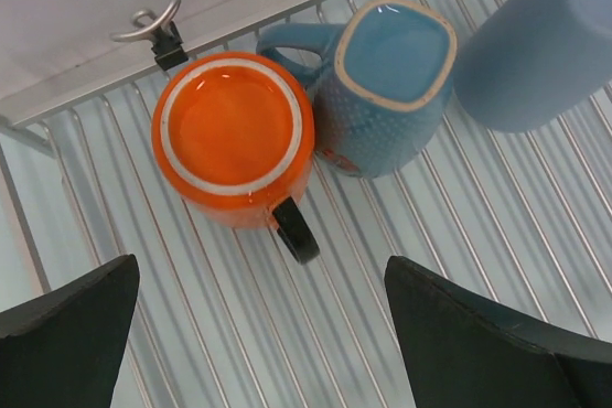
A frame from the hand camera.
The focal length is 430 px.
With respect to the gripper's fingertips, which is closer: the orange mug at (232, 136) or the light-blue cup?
The orange mug
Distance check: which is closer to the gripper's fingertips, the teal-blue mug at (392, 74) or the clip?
The teal-blue mug
